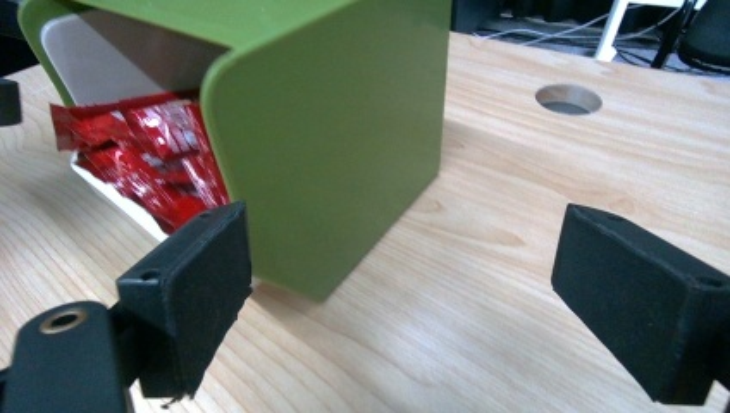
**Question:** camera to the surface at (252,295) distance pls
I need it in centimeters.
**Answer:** Maybe 19.7 centimeters.

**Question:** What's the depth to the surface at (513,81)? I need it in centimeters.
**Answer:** Approximately 33.5 centimeters.

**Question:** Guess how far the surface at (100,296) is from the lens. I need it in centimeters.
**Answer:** 20.3 centimeters or so.

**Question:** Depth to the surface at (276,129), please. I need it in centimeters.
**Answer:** It's 11.7 centimeters away.

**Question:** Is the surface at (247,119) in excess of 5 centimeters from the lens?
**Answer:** yes

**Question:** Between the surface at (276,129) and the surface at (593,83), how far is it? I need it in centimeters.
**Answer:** ~31.6 centimeters

